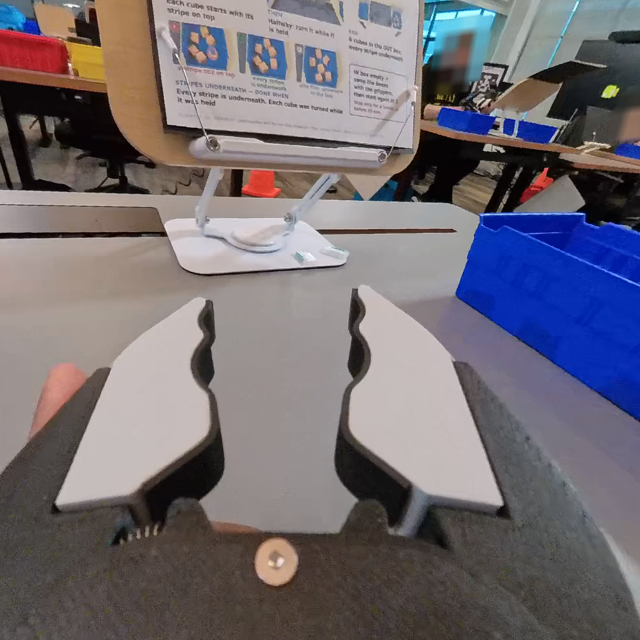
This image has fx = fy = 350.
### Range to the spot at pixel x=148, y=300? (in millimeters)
330 mm

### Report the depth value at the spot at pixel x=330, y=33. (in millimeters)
349 mm

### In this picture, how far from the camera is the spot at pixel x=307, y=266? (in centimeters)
45.3 cm

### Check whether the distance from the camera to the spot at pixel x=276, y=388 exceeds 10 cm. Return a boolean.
true

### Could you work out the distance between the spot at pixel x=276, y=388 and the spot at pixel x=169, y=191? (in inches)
115.0 in

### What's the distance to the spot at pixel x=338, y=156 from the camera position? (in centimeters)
36.6 cm

